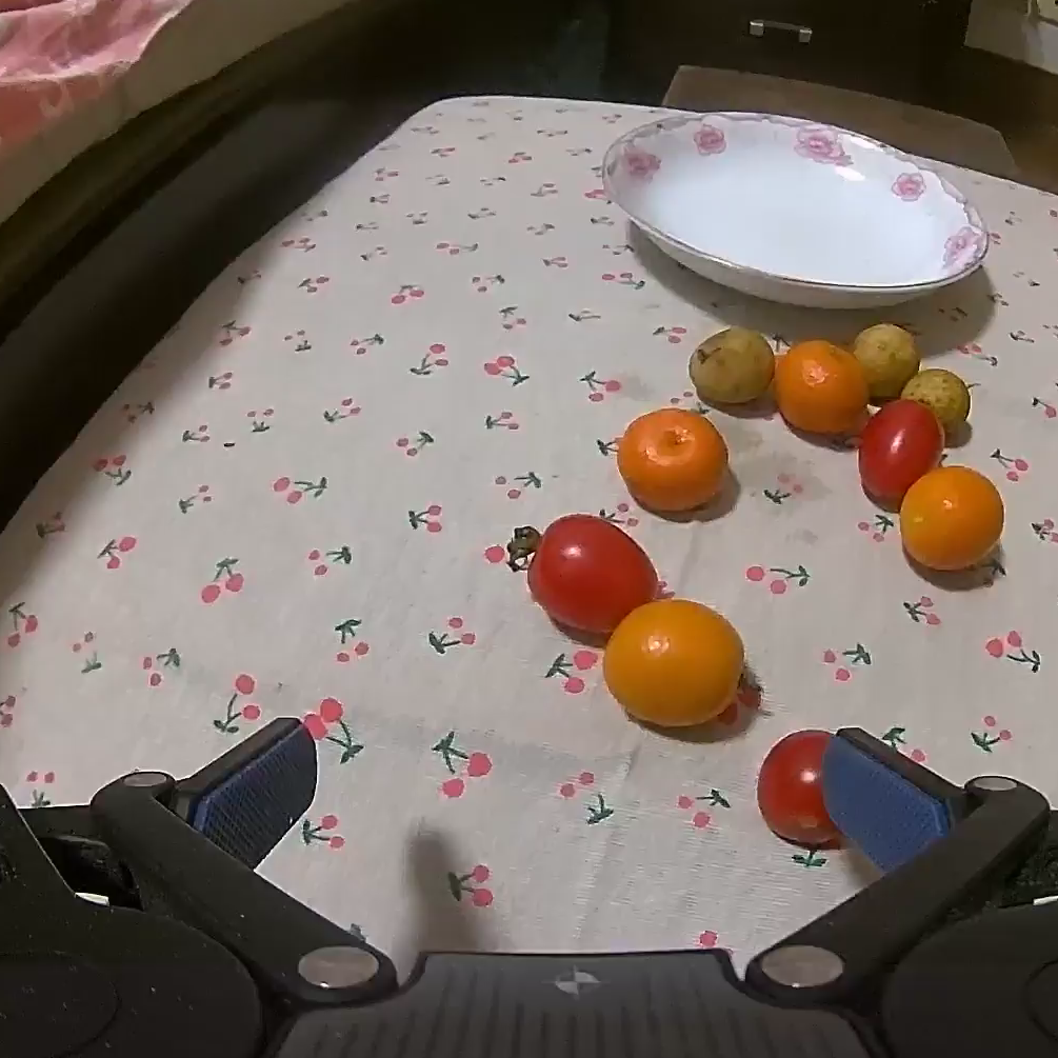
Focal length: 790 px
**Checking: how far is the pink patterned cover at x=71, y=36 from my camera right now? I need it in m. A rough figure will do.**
0.22 m.

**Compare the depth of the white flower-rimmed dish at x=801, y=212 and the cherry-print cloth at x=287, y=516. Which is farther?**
The white flower-rimmed dish.

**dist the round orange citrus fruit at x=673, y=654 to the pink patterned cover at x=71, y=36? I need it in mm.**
335 mm.

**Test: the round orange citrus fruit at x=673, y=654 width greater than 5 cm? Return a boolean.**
False

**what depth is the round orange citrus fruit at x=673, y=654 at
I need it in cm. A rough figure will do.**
19 cm.

